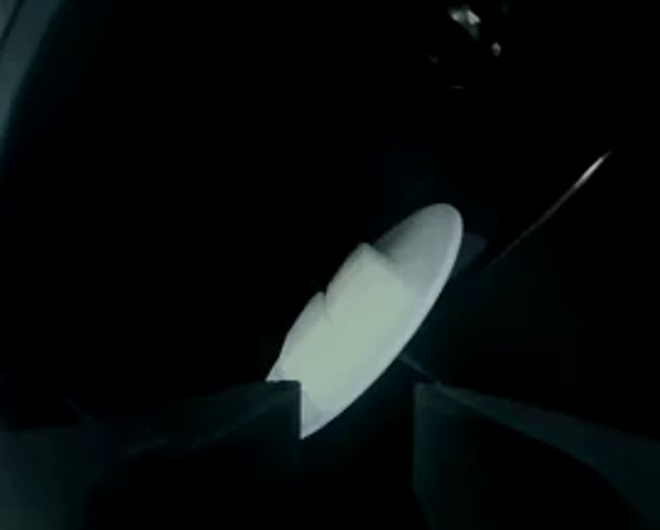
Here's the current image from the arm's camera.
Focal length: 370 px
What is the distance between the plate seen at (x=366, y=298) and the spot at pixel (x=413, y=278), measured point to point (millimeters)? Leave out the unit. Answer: 23
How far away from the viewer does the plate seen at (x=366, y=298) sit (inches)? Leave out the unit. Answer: 6.6
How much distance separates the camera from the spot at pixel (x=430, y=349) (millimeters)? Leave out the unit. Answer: 434
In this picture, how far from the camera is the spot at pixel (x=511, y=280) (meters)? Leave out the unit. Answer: 0.373
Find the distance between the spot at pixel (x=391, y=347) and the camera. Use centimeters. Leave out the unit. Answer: 15.3
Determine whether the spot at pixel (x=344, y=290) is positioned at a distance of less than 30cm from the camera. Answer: yes
